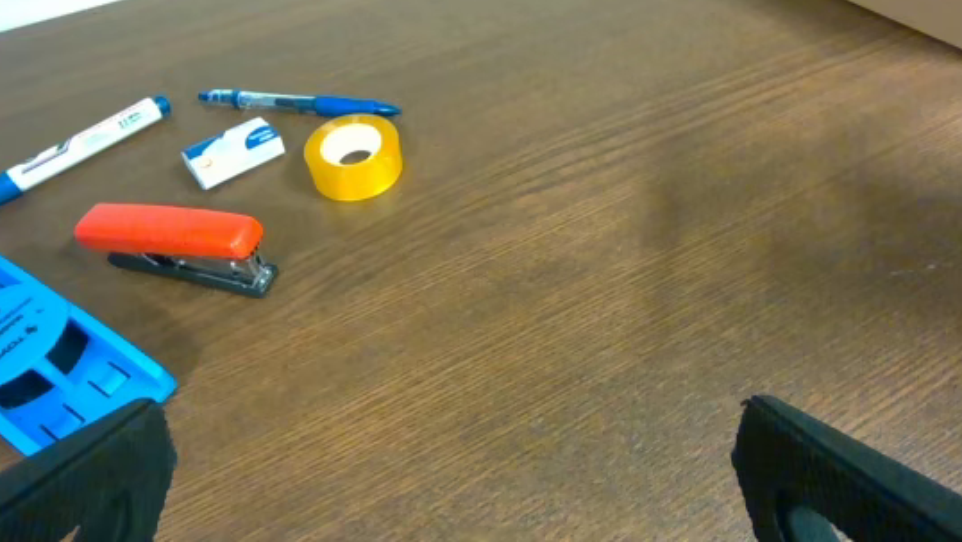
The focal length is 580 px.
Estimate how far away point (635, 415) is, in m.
0.231
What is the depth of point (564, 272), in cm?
28.2
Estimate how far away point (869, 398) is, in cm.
23.0
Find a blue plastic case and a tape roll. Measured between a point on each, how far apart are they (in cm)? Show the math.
Blue plastic case: pixel (40, 369), depth ~ 23.4 cm
Tape roll: pixel (354, 158), depth ~ 32.7 cm
Difference across the image ~ 14.7 cm
Depth difference = 32.7 - 23.4 = 9.3 cm
Total distance = sqrt(difference across the image**2 + depth difference**2) = sqrt(14.7**2 + 9.3**2) = 17.4 cm
